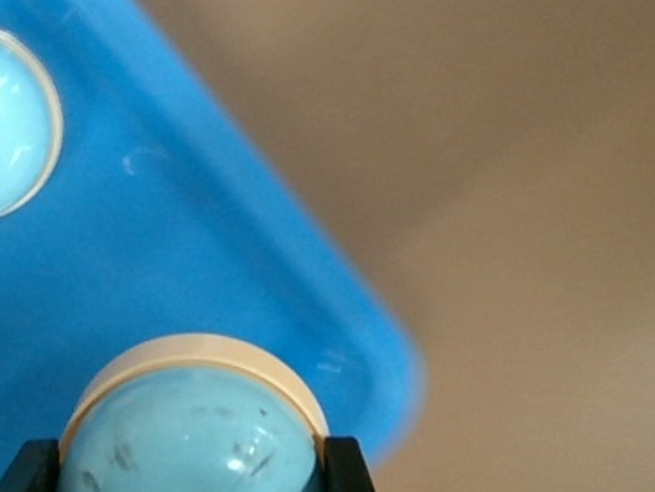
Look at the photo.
> At what distance from the camera does the point at (614, 295) appear (cm)? Answer in JSON.
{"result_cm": 32.4}
> Camera-to-point at (234, 176) range (cm)? Answer in JSON.
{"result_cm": 21.6}
> How far does the camera sit from the point at (420, 289) (cm)? Answer in JSON.
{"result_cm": 29.1}
